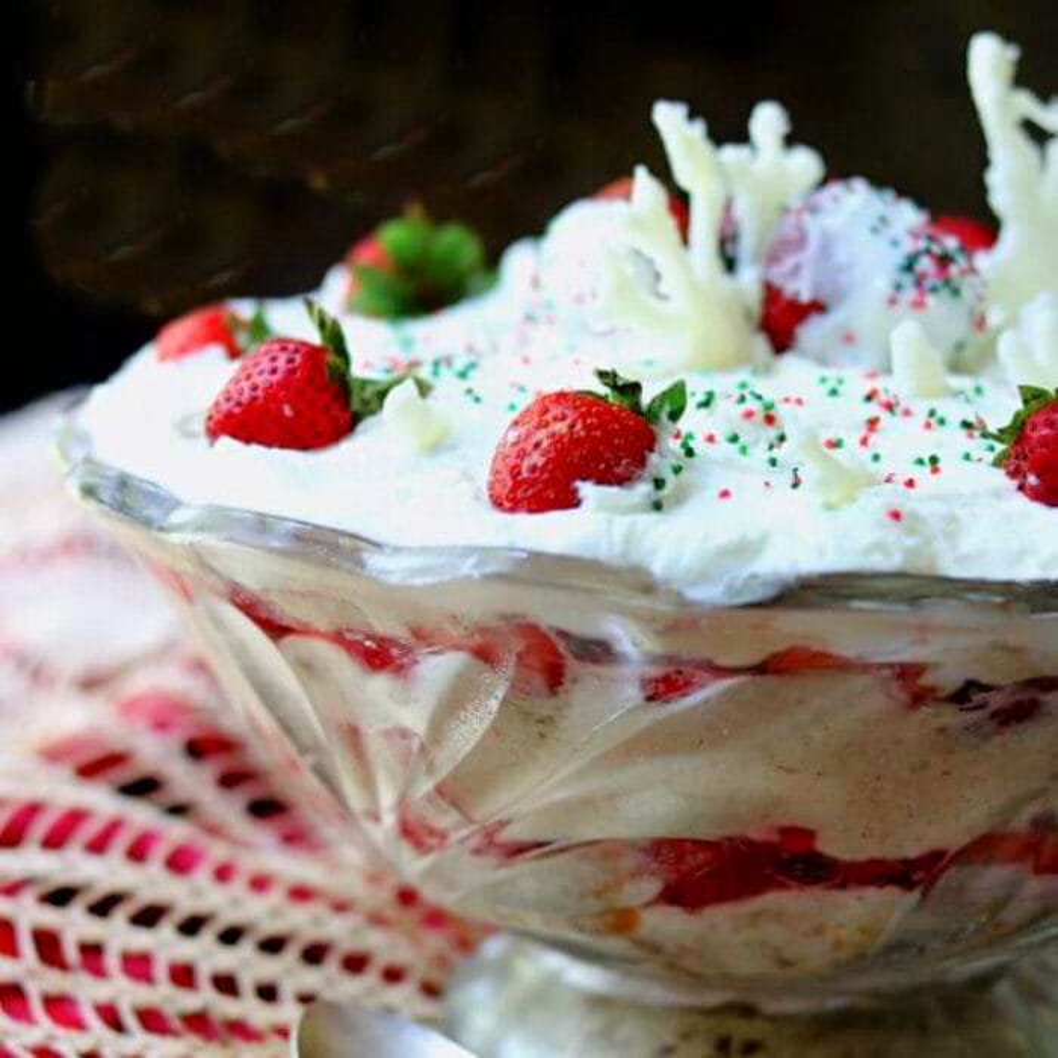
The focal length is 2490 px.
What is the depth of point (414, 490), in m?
0.458
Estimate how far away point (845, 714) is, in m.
0.430
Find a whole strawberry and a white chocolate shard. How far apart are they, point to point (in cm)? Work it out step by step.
Whole strawberry: at (296, 392), depth ~ 48.9 cm
White chocolate shard: at (1017, 179), depth ~ 55.1 cm
Offset in the image plane ~ 16.2 cm
Depth offset = 55.1 - 48.9 = 6.2 cm
Straight-line distance = sqrt(offset in the image plane**2 + depth offset**2) = sqrt(16.2**2 + 6.2**2) = 17.3 cm
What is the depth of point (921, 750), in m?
0.435
